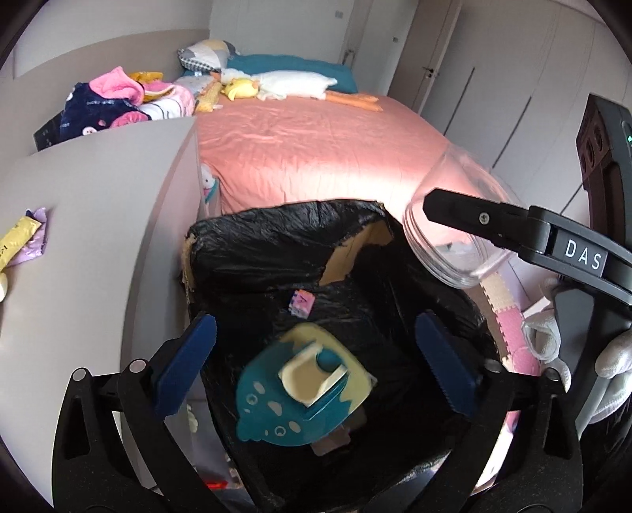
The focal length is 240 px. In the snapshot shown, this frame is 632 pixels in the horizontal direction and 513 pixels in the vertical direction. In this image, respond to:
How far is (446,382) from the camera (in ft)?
0.235

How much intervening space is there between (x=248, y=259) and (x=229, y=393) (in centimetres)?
21.2

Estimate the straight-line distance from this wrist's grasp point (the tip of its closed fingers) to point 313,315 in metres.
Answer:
0.351

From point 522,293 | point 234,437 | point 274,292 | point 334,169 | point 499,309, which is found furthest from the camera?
point 522,293

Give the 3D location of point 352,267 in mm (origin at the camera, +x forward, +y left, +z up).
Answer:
(528, -77, -37)

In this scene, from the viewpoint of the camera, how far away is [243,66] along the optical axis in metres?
1.311

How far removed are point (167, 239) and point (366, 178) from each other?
0.795 m

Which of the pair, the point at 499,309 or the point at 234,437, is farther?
the point at 499,309

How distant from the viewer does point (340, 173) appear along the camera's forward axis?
0.865 m

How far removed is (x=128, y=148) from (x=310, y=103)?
1.326 m

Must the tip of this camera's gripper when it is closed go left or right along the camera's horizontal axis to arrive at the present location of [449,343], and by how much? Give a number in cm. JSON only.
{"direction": "right", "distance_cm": 5.0}

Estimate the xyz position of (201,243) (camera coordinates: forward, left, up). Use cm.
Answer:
(30.7, 15.8, 1.0)

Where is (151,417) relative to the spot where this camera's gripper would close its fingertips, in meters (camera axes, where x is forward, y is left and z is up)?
(-0.090, 0.043, -0.009)

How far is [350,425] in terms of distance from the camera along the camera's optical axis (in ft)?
1.019

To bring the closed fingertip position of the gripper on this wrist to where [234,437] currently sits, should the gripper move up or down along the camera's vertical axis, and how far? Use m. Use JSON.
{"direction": "down", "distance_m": 0.131}

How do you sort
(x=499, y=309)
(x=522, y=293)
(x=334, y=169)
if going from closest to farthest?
(x=334, y=169) → (x=499, y=309) → (x=522, y=293)

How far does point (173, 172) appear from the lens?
0.251 m

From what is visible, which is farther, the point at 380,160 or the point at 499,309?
the point at 499,309

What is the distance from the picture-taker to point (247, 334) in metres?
0.382

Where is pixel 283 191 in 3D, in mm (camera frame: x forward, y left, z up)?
(843, 117, 212)

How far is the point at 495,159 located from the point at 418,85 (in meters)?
1.297

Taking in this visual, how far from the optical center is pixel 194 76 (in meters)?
1.182

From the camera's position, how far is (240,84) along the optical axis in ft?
3.719

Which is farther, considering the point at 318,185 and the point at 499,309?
the point at 499,309

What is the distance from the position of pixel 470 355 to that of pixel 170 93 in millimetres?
1027

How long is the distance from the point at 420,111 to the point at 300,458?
9.599 feet

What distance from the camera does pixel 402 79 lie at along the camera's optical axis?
93.90 inches
